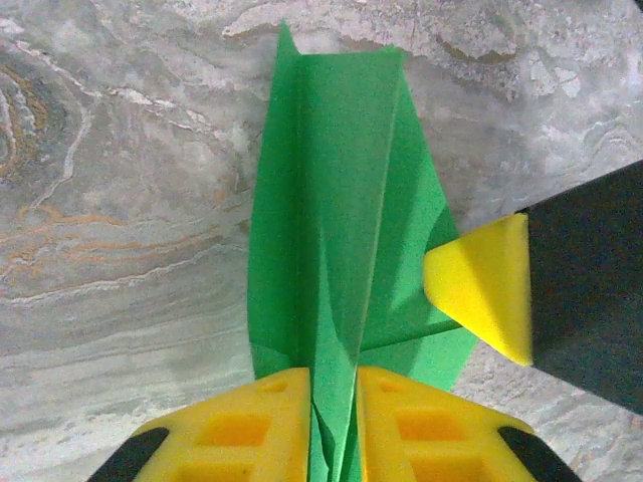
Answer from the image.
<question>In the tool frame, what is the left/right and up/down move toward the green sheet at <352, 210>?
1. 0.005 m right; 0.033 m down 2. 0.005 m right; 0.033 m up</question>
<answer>2</answer>
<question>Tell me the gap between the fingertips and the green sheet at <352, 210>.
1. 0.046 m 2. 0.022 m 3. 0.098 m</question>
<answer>1</answer>
